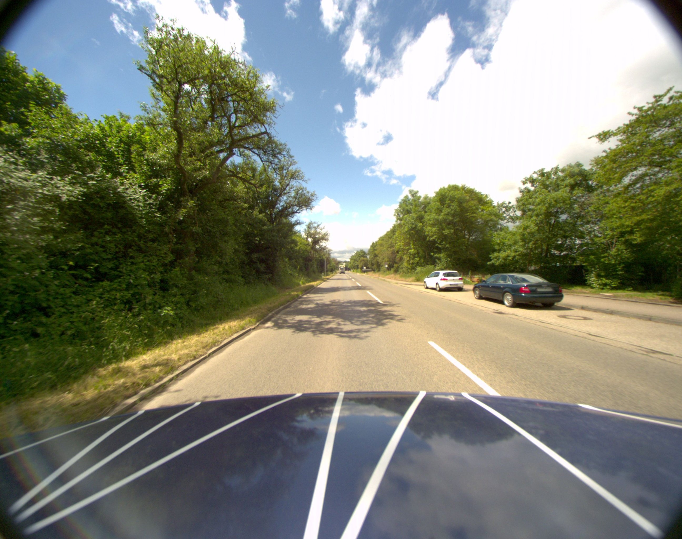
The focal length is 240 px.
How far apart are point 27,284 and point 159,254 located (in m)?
3.20

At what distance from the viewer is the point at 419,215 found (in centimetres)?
2944

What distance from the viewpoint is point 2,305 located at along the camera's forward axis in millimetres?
3902

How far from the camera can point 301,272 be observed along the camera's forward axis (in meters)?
33.5

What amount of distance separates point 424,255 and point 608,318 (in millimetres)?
22976

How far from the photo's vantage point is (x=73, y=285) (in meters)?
5.91

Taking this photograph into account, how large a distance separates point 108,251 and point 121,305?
1477 millimetres

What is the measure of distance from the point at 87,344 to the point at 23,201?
341 centimetres

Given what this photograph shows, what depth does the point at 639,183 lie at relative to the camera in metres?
12.3

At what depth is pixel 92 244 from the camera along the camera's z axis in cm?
602

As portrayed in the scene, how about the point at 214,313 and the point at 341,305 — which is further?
the point at 341,305

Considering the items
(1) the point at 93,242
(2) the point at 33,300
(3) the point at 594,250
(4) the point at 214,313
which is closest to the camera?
(2) the point at 33,300

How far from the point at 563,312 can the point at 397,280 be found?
23.1 meters

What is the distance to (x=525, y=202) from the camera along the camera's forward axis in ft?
72.0

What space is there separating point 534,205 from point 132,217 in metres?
27.3

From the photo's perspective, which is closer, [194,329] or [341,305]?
[194,329]

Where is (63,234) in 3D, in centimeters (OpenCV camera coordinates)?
(-672, -92, 578)

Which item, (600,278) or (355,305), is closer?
(355,305)

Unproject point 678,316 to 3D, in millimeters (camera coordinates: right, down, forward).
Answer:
(10371, 1363, 7391)

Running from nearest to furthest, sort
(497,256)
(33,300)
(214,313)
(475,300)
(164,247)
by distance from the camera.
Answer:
(33,300), (164,247), (214,313), (475,300), (497,256)

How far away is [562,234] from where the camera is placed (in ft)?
70.2

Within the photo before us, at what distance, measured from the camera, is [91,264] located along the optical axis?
5.85m

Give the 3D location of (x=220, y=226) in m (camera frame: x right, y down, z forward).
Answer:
(-5.04, -1.90, 9.95)
